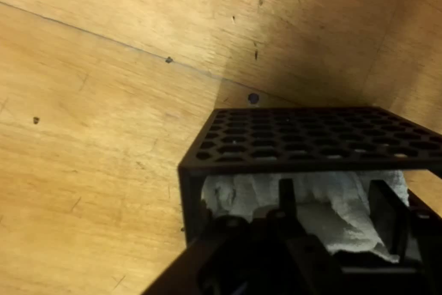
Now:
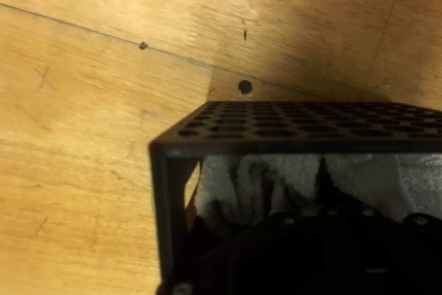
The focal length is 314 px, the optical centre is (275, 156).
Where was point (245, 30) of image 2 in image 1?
[256, 51]
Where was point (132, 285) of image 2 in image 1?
[149, 257]
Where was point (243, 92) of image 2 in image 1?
[251, 103]
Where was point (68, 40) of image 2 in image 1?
[106, 52]
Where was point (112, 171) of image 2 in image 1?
[137, 162]
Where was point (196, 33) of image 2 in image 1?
[214, 51]
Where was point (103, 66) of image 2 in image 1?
[135, 75]
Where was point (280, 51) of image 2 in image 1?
[285, 70]
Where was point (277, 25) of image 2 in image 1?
[284, 48]
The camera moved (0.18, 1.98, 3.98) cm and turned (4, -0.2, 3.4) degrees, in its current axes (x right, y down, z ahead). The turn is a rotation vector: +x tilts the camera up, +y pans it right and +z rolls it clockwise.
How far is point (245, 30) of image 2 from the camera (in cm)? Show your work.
Match in image 1: (256, 51)
Lens distortion: small
Corrected for the turn = (256, 51) rotated by (-4, 0.2, -3.4) degrees = (252, 76)
Disparity in y = 76 − 30 = 46 px
Pixels from centre = 76 − 156 = -80 px
Depth = (focal length × move down − pixels from centre × move ahead) / disparity = (314 × 1.98 − (-80) × 3.98) / 46 = (621.72 − (-318.4)) / 46 = 940.12 / 46 = 20.4 cm
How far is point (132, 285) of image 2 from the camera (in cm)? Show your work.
Match in image 1: (149, 257)
Lens distortion: small
Corrected for the turn = (149, 257) rotated by (-4, 0.2, -3.4) degrees = (154, 289)
Disparity in x = 154 − 132 = 22 px
Pixels from centre = 154 − 275 = -121 px
Depth = (focal length × move right − pixels from centre × move ahead) / disparity = (314 × 0.18 − (-121) × 3.98) / 22 = (56.52 − (-481.58)) / 22 = 538.1 / 22 = 24.5 cm
